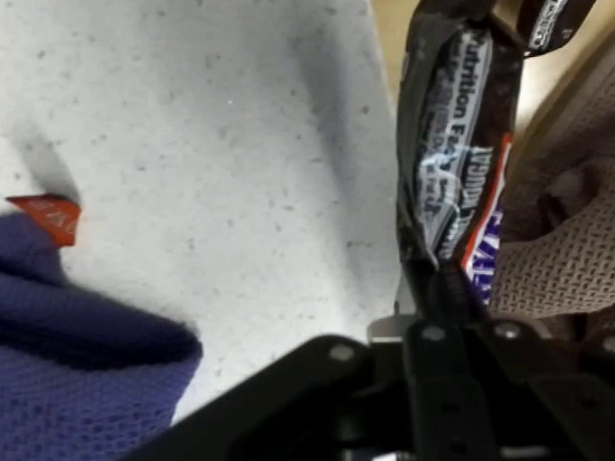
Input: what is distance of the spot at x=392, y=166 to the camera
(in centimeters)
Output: 21.3
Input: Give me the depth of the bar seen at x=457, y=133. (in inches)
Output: 5.9
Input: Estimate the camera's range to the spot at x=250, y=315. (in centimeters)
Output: 24.1
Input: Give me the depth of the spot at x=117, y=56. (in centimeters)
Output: 20.3
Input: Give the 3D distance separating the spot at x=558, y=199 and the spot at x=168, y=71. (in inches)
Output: 8.8
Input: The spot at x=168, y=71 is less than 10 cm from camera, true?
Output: no
